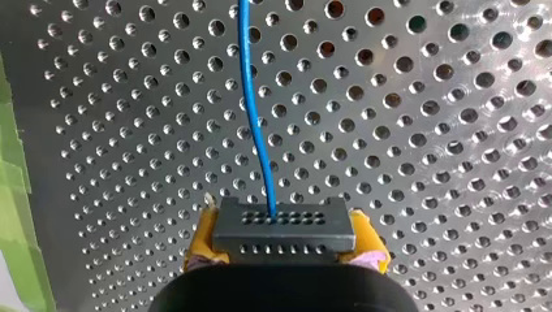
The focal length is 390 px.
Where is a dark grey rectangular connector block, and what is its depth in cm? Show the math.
Pixel: (303, 237)
Endpoints: (214, 230), (353, 230)
Size in the image = 353 - 214 = 139 px
Actual size ~ 4.0 cm
Distance = focal length * actual size / size in the image = 390 * 4.0 / 139 = 11.2 cm
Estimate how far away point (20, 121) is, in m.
0.278
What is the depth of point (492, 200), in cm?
23.5
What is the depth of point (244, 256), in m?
0.115
